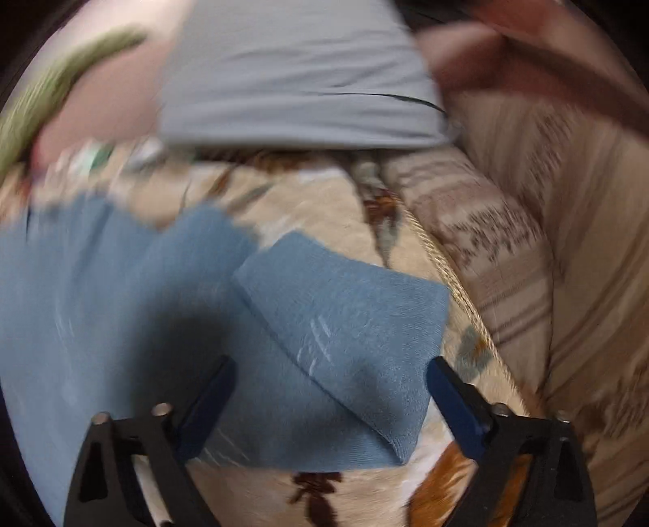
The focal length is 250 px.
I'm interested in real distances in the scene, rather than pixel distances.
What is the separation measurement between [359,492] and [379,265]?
0.19m

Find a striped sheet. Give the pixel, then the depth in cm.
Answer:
[527, 263], 20.3 cm

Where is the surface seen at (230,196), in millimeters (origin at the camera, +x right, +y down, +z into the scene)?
(-105, -95, 238)

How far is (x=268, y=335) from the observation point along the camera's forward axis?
0.17 meters

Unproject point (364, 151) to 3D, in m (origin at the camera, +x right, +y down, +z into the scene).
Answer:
(0.046, -0.177, 0.294)

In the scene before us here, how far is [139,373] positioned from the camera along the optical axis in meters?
0.13

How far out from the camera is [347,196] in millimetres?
270

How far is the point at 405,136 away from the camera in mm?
259

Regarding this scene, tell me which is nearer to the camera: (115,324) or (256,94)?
(115,324)

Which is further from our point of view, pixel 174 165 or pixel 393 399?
pixel 174 165

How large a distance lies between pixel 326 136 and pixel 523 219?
25.1 centimetres

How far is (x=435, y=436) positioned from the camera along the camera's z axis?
154mm

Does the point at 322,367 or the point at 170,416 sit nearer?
the point at 170,416

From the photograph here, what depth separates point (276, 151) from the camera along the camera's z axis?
26.6 centimetres

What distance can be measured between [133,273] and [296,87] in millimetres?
243

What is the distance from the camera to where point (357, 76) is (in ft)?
0.71

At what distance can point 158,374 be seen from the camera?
133mm

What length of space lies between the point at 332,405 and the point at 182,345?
0.11 metres
